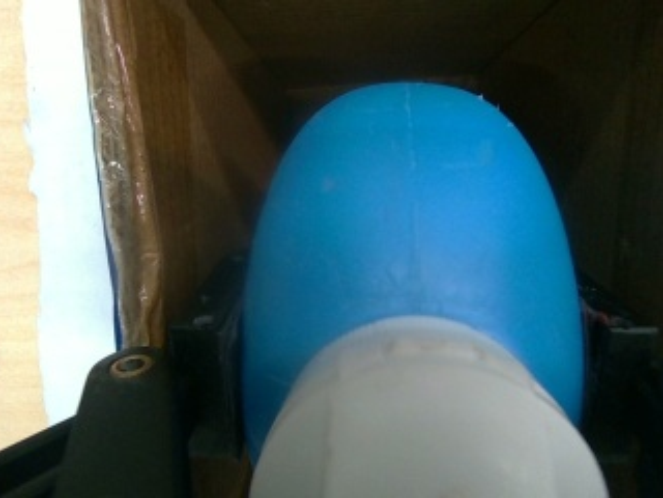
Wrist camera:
quick check: the point at (52, 167) or the point at (71, 391) closer to cam?
Answer: The point at (52, 167).
So which is further, the point at (562, 150) or the point at (183, 125)?
Answer: The point at (562, 150).
Find the distance between the point at (187, 341) and the camera. Roughly is fine.
Answer: 69 millimeters.
distance camera the point at (378, 306)
Roughly is fine.
Answer: 67 millimeters.
From the camera, how far is the point at (353, 158)? Roughly is fine.
Answer: 73 millimeters.
Not the pixel distance, the real one: how far is the point at (183, 125) from the point at (52, 167)? Roughly is fine.
Answer: 185 millimeters.
I'm wondering how far the point at (353, 158) is from the point at (378, 306). Roughly is fine.
Answer: 24 millimeters.
